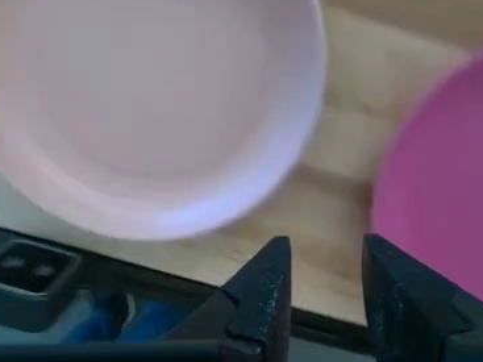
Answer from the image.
The peach-pink is positioned to the gripper's left.
The estimated depth of the peach-pink from the camera is 10 inches.
Looking through the wrist camera, the vertical separation between the gripper's forward line and the peach-pink is 1 inch up.
